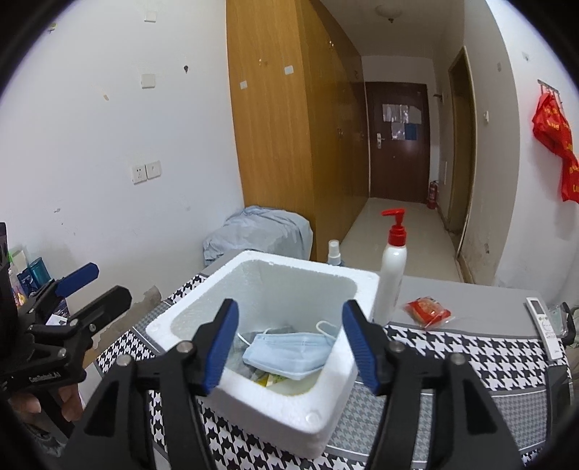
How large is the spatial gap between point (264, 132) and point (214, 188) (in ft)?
1.686

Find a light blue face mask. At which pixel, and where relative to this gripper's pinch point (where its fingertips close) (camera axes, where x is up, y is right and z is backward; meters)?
[290, 353], offset (-0.075, -0.001, -0.084)

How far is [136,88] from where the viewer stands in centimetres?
71.7

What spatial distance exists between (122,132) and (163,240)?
0.652m

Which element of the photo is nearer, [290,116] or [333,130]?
[290,116]

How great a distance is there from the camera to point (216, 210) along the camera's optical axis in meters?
1.459

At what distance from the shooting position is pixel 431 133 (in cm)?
265.0

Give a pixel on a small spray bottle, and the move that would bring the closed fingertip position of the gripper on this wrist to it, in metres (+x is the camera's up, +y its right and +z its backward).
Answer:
(334, 253), offset (0.024, 0.074, -0.245)

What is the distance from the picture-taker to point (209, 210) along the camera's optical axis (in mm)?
1398

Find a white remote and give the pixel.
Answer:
(545, 325)

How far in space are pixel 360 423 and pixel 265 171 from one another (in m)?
1.523

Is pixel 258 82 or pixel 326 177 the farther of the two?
pixel 326 177

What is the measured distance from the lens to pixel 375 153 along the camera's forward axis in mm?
3279

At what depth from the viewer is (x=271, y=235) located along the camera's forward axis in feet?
4.297

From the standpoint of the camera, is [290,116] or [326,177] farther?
[326,177]

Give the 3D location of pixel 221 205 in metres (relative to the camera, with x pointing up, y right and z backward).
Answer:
(0.287, -0.482, -1.488)

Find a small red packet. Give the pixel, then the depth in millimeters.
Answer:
(429, 311), 327 millimeters

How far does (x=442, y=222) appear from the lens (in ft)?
8.179

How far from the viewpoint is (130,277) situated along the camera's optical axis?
94.6 centimetres

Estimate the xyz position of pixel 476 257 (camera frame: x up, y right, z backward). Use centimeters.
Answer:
(-8.6, 144.2, -126.1)

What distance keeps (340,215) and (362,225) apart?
0.670m

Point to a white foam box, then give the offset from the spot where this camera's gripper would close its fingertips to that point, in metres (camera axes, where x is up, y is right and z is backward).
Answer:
[290, 409], offset (-0.061, -0.001, 0.023)
